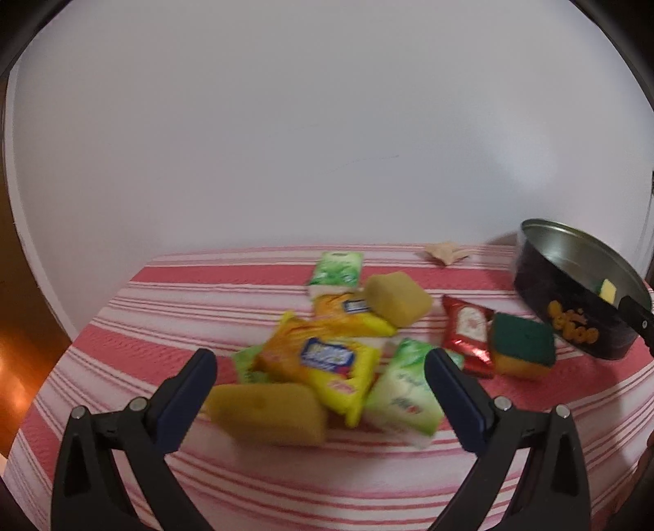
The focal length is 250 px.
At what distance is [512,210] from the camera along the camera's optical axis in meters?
0.33

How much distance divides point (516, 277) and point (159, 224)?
652 millimetres

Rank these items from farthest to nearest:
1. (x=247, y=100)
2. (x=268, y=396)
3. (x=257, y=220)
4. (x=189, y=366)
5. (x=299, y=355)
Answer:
(x=257, y=220), (x=247, y=100), (x=299, y=355), (x=268, y=396), (x=189, y=366)

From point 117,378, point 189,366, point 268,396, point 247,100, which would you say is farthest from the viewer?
point 247,100

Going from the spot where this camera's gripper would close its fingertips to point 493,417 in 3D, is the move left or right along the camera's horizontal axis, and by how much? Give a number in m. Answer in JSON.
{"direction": "right", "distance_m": 0.054}

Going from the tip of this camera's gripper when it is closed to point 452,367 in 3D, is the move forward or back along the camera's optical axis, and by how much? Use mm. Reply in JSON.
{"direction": "back", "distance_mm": 48}

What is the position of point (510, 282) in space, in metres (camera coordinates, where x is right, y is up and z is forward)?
(0.265, -0.005, 0.278)

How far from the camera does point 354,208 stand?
38.2cm

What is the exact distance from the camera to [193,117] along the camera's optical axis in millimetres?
321

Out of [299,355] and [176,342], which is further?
[176,342]

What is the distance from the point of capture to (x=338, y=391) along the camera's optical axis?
14.1cm

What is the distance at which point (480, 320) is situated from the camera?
19.5 cm

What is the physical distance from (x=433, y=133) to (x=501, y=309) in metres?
0.26

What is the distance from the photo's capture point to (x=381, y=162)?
33.6cm

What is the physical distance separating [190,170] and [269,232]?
7.63 inches

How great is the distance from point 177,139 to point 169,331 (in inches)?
13.23

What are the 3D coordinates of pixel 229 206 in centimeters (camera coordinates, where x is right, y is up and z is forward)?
(-16.3, 12.8, 40.9)

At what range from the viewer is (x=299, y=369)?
15.2 cm

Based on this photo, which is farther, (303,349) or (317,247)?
(317,247)

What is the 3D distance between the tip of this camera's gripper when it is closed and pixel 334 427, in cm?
7.7

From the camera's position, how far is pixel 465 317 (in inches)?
7.77

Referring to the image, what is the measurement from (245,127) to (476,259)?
416 millimetres

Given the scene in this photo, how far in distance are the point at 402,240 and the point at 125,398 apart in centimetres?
44.2

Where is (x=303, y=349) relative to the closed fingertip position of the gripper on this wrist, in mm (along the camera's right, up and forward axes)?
(-12, -13, 33)

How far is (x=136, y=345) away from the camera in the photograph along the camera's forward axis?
0.23 meters

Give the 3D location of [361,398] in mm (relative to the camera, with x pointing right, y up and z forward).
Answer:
(26, -77, 147)

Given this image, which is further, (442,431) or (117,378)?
(117,378)
